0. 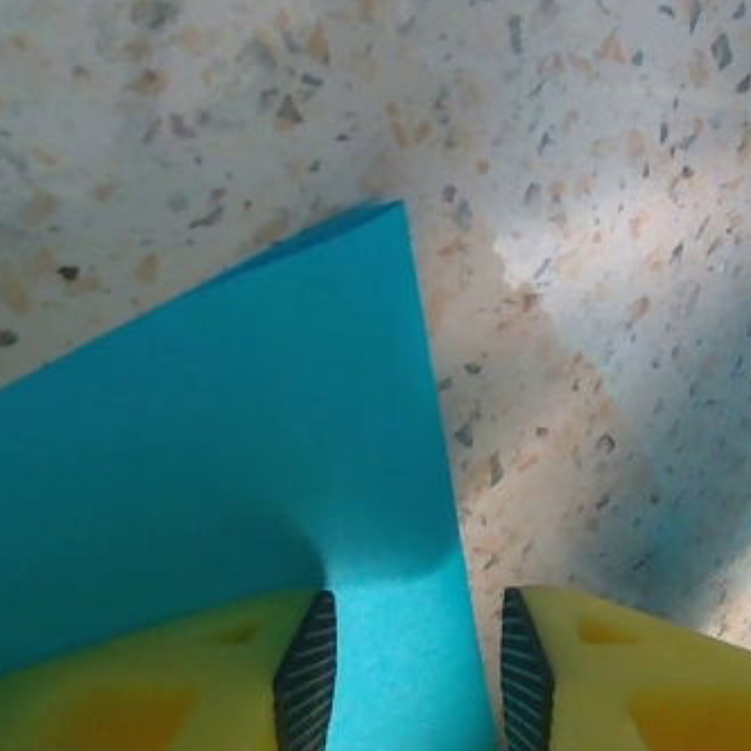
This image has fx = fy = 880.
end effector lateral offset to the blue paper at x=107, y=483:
2.4 centimeters to the left.
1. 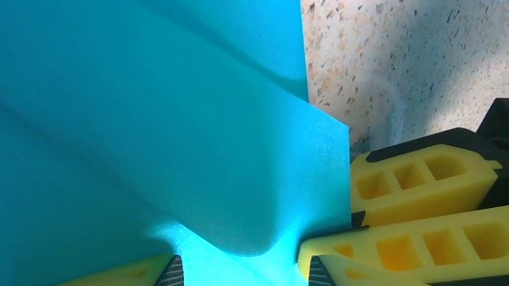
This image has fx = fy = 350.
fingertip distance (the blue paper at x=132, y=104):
5.3 centimeters.
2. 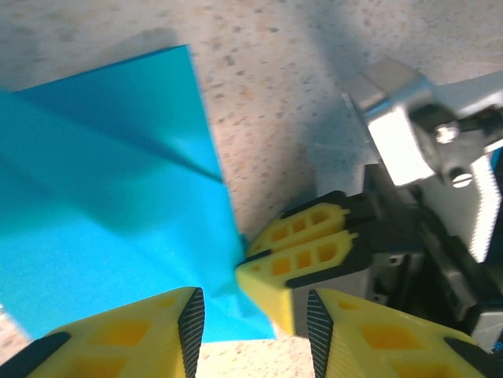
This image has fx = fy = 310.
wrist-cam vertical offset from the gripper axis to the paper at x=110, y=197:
1.8 centimeters up.
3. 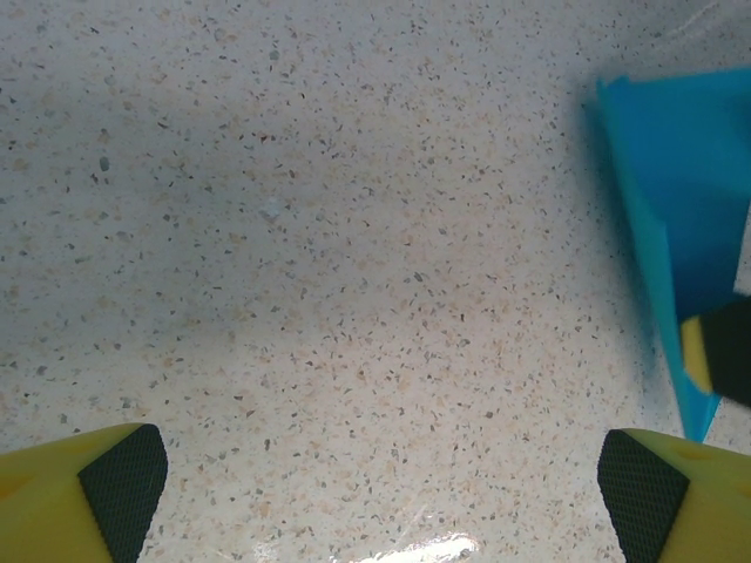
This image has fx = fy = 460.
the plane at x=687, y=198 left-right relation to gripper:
Right.
